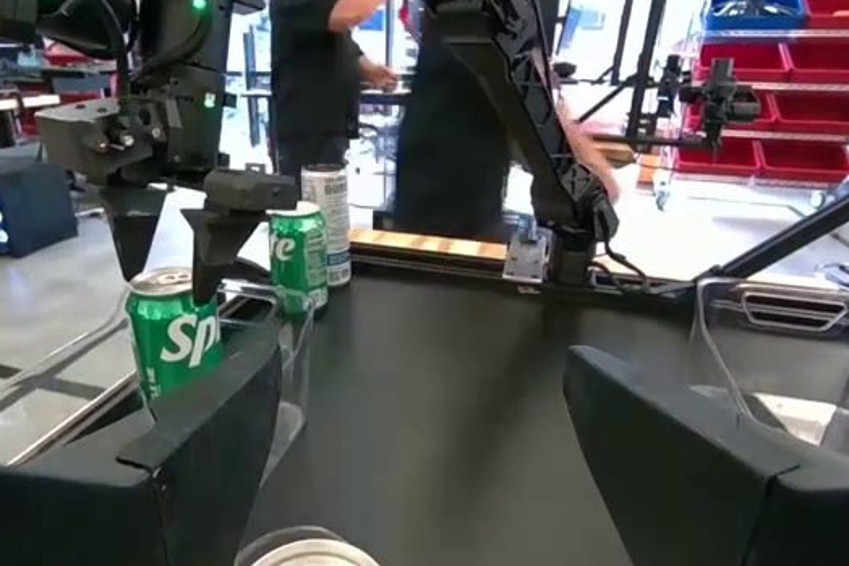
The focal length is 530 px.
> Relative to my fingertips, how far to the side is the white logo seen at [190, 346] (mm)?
left: 150
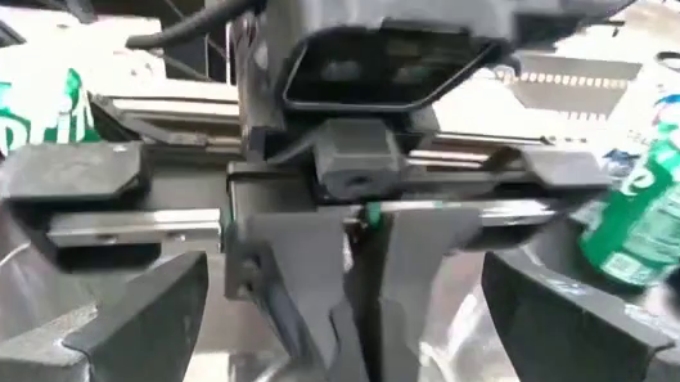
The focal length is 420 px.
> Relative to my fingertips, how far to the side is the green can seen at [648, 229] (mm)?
right: 247
